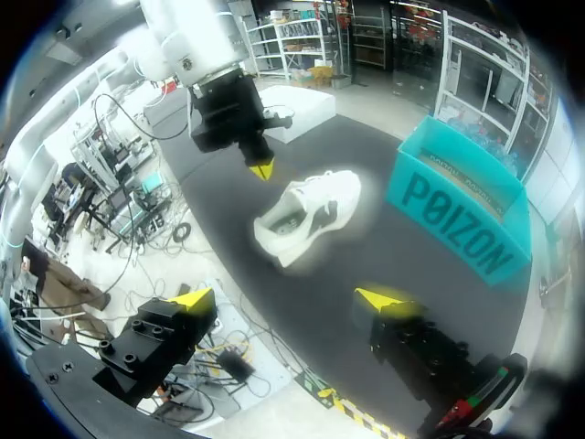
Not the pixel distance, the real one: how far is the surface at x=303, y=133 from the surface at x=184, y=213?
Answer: 1425 millimeters
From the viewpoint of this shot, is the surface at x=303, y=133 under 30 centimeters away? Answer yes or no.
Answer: No
